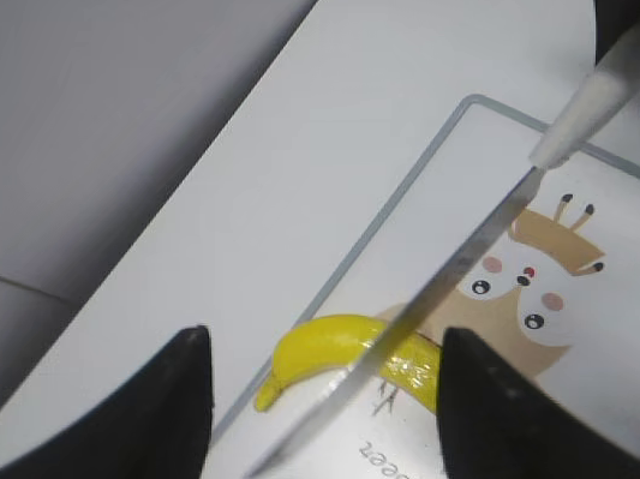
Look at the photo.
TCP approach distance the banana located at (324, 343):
22 cm
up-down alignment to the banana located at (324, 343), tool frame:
down 13 cm
